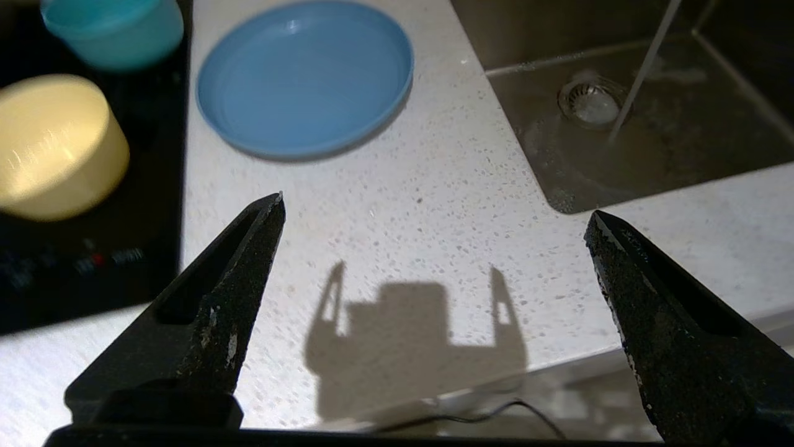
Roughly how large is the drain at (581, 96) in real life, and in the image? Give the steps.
Physical size ≈ 10.2 cm
Endpoints: (562, 87), (618, 114)
Size in pixels = √((618 - 562)² + (114 - 87)²) = 62 px
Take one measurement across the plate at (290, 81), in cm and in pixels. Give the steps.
Physical size ≈ 19.6 cm
Endpoints: (196, 91), (413, 69)
Size in pixels = √((413 - 196)² + (91 - 69)²) = 218 px
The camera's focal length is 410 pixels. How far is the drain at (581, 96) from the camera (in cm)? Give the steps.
Depth = focal length · physical size / size in pixels = 410 · 10.2 / 62 = 67.5 cm
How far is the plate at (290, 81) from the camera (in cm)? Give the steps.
Depth = focal length · physical size / size in pixels = 410 · 19.6 / 218 = 36.9 cm
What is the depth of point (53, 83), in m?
0.337
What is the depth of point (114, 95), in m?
0.396
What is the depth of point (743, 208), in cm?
30.5
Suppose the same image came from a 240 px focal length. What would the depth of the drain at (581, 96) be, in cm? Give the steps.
Depth = focal length · physical size / size in pixels = 240 · 10.2 / 62 = 39.5 cm
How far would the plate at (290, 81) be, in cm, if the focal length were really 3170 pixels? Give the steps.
Depth = focal length · physical size / size in pixels = 3170 · 19.6 / 218 = 285.0 cm
